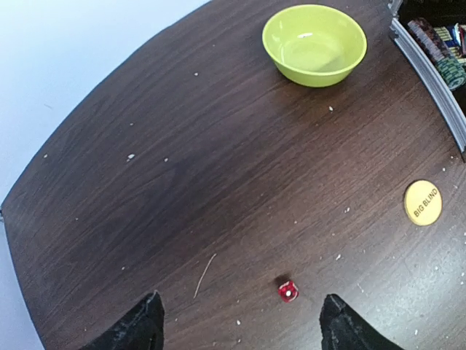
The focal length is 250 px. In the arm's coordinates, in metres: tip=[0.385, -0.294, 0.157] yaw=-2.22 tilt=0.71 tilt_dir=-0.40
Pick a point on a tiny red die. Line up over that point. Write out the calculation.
Tiny red die: at (288, 292)
Going straight down, the gripper lands at: (271, 272)
Error right in the picture: about 0.018 m
Error up in the picture: about -0.018 m
Picture right, in the arm's axes = (cos(yaw), sin(yaw)) = (cos(-2.22), sin(-2.22)) = (-0.605, -0.797)
Picture up, in the arm's axes = (-sin(yaw), cos(yaw)) = (0.797, -0.605)
Move = error right * picture right + error up * picture up = 0.018 * (-0.605, -0.797) + (-0.018) * (0.797, -0.605) = (-0.025, -0.003) m
Goal = tip + move = (0.385, -0.294) + (-0.025, -0.003) = (0.360, -0.297) m
Distance to move = sqrt((-0.025)^2 + (-0.003)^2) = 0.025 m
Lined up before the move (within 0.02 m)? 0.025 >= 0.02, so no
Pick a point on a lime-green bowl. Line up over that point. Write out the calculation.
Lime-green bowl: at (314, 43)
Going straight down, the gripper lands at: (271, 272)
Error right in the picture: about 0.067 m
Error up in the picture: about 0.263 m
Picture right, in the arm's axes = (cos(yaw), sin(yaw)) = (cos(-2.22), sin(-2.22)) = (-0.605, -0.797)
Picture up, in the arm's axes = (-sin(yaw), cos(yaw)) = (0.797, -0.605)
Move = error right * picture right + error up * picture up = 0.067 * (-0.605, -0.797) + 0.263 * (0.797, -0.605) = (0.169, -0.213) m
Goal = tip + move = (0.385, -0.294) + (0.169, -0.213) = (0.554, -0.507) m
Distance to move = sqrt(0.169^2 + (-0.213)^2) = 0.272 m
Lined up before the move (within 0.02 m)? 0.272 >= 0.02, so no
